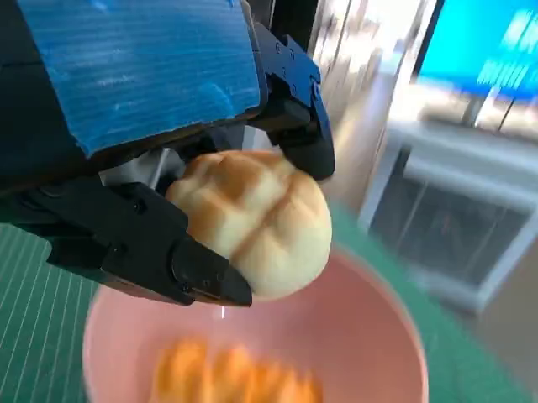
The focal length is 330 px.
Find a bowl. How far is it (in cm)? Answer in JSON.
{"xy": [345, 329], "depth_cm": 24.3}
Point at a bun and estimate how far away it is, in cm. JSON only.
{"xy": [256, 210], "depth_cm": 11.4}
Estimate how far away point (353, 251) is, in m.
0.438
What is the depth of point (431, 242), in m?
1.115
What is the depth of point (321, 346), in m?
0.250
